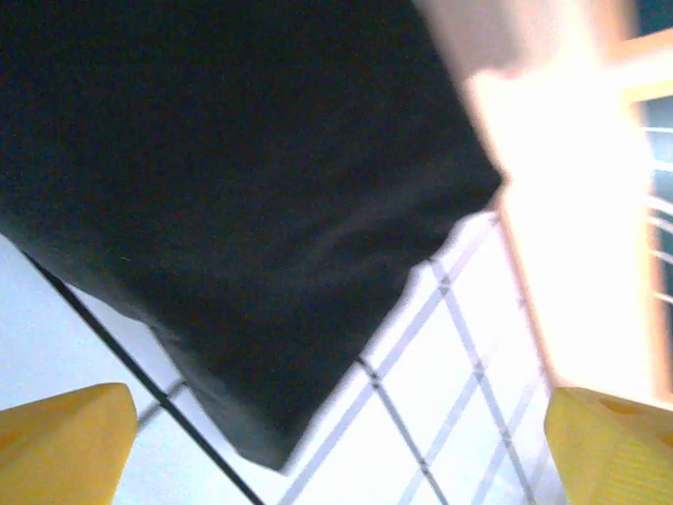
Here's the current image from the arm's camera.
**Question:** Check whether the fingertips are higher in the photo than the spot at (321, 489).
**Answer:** Yes.

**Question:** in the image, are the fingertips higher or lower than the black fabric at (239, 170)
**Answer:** Lower.

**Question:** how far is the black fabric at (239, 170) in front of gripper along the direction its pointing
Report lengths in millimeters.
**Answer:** 91 millimeters.

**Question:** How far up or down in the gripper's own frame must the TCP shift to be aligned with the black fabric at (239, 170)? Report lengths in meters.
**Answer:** Up 0.030 meters.

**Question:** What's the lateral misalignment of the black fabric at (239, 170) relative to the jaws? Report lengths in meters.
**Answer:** Left 0.039 meters.

